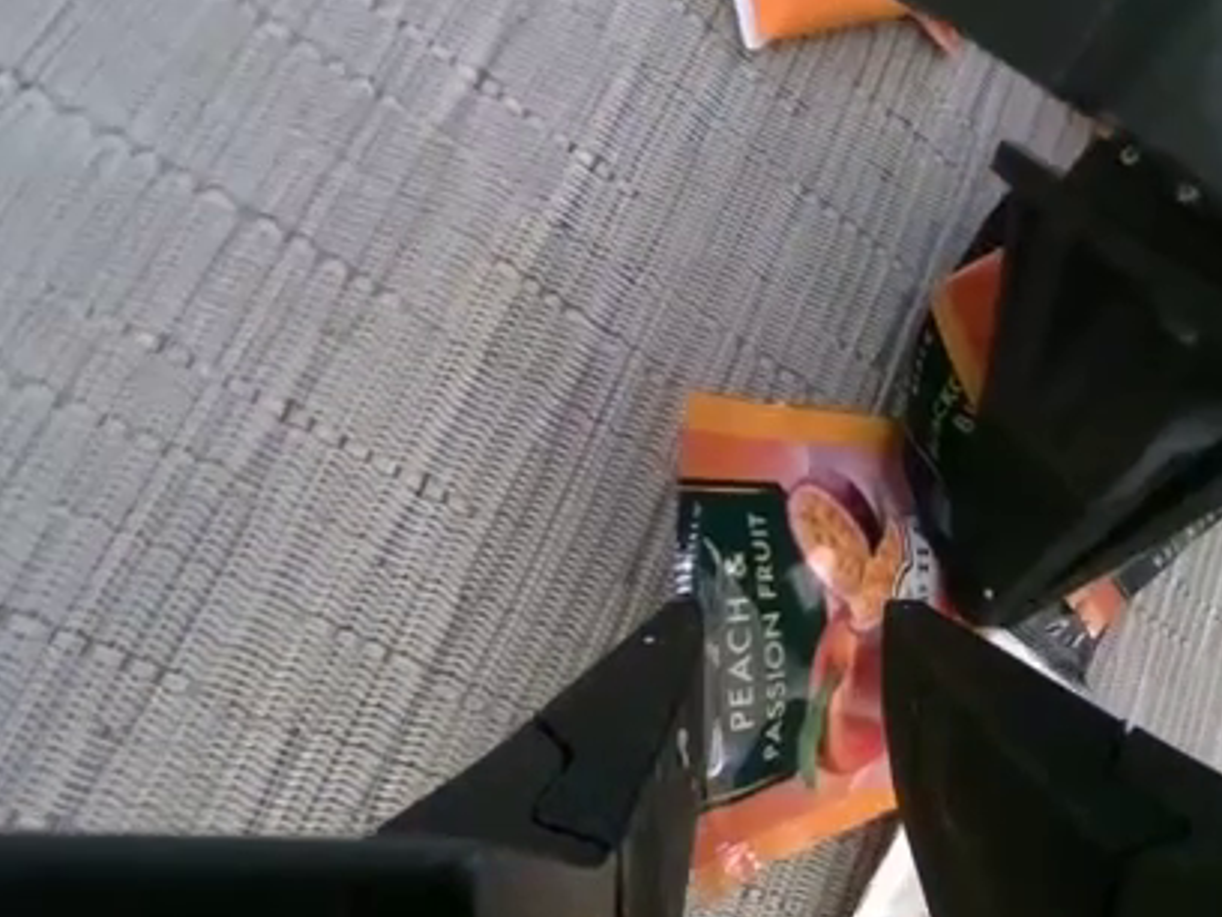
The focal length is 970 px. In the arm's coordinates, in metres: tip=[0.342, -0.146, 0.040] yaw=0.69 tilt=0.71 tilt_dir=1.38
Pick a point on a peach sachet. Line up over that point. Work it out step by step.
Peach sachet: at (792, 600)
Spot straight below the gripper: (598, 623)
Gap right in the picture: about 0.030 m
Gap up in the picture: about 0.003 m
Picture right, in the arm's axes = (cos(yaw), sin(yaw)) = (cos(0.69), sin(0.69)) = (0.771, 0.637)
Picture up, in the arm's axes = (-sin(yaw), cos(yaw)) = (-0.637, 0.771)
Move = gap right * picture right + gap up * picture up = 0.030 * (0.771, 0.637) + 0.003 * (-0.637, 0.771) = (0.021, 0.021) m
Goal = tip + move = (0.342, -0.146) + (0.021, 0.021) = (0.363, -0.125) m
Distance to move = sqrt(0.021^2 + 0.021^2) = 0.030 m
Lined up to begin with (within 0.02 m)? 0.030 >= 0.02, so no
